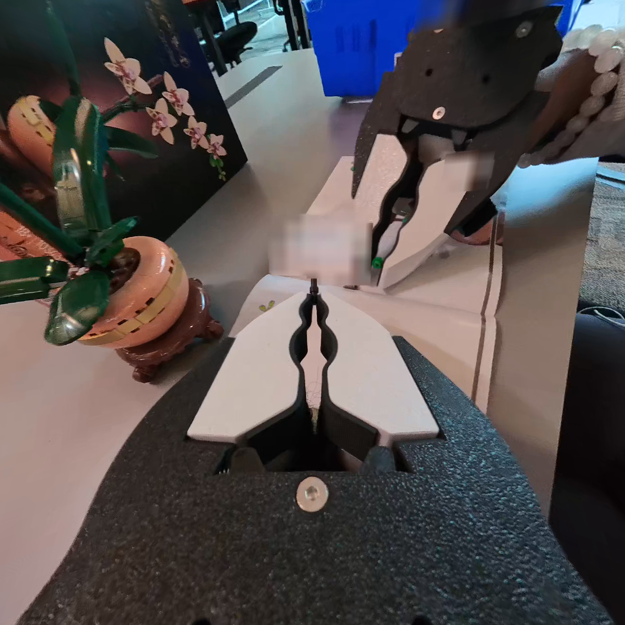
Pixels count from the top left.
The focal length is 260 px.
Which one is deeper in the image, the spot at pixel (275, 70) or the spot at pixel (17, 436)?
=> The spot at pixel (275, 70)
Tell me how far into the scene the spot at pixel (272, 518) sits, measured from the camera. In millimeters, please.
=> 47 mm
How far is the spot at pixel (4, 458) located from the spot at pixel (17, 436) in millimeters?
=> 15 mm
